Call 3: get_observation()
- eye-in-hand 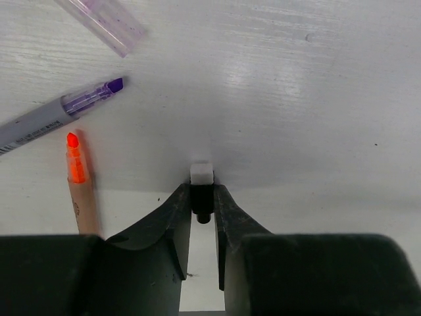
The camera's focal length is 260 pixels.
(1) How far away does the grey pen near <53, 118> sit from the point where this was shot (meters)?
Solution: Roughly 0.107 m from the viewpoint.
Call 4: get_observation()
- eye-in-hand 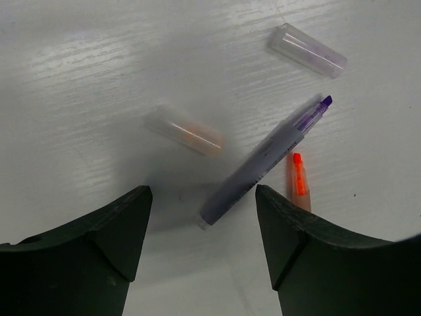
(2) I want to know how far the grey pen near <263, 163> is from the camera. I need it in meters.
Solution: Roughly 0.152 m.
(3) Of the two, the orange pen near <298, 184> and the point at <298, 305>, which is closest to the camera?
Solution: The point at <298, 305>, I think.
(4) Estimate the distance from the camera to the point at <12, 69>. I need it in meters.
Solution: It's roughly 0.119 m from the lens.
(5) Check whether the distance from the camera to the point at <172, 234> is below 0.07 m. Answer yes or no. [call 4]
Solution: no
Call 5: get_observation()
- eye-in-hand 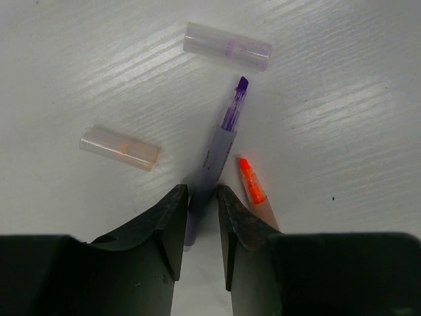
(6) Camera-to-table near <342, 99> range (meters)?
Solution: 0.127 m.
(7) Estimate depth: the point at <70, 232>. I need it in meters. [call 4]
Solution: 0.081 m.
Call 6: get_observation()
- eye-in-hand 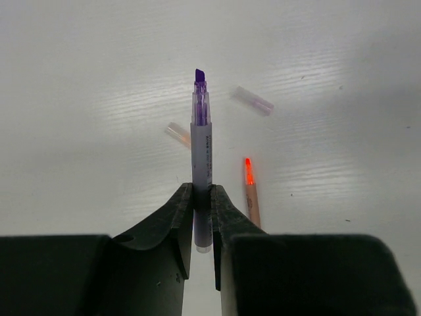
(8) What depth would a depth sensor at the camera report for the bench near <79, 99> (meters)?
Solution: 0.257 m.
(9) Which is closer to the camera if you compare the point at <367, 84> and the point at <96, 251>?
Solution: Looks like the point at <96, 251>.
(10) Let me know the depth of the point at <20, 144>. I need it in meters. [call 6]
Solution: Close to 0.270 m.
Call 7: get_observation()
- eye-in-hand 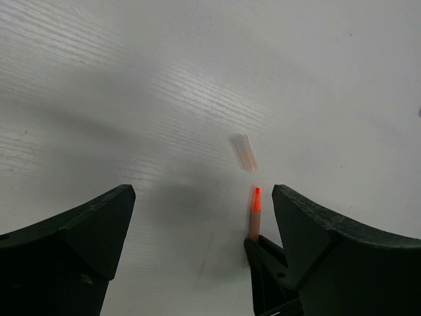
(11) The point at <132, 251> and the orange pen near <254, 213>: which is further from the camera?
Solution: The orange pen near <254, 213> is further.
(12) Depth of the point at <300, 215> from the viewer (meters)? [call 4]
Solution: It's about 0.096 m away.
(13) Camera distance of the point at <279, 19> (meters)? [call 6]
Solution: It's roughly 0.233 m from the lens.
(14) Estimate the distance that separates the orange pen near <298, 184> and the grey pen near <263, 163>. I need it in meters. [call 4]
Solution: Just about 0.028 m.
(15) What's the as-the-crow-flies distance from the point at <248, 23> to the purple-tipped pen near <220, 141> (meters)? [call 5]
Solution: I get 0.058 m.
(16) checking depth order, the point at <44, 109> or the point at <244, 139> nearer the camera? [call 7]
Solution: The point at <44, 109>.
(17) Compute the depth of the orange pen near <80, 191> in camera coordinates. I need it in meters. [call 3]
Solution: Around 0.131 m.
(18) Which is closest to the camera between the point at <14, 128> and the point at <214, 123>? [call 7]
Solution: Pretty sure it's the point at <14, 128>.
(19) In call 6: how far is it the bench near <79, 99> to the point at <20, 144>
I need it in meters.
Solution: approx 0.084 m
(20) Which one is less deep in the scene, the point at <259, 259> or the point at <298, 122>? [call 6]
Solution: The point at <259, 259> is closest.
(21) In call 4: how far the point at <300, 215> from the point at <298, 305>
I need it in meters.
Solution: Around 0.030 m.
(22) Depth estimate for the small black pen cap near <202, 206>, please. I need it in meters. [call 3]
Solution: Estimated at 0.141 m.
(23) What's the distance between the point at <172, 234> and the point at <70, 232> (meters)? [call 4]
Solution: ~0.089 m
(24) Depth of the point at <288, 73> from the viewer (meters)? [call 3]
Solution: 0.111 m or so.
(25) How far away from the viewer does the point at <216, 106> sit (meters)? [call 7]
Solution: It's roughly 0.233 m from the lens.
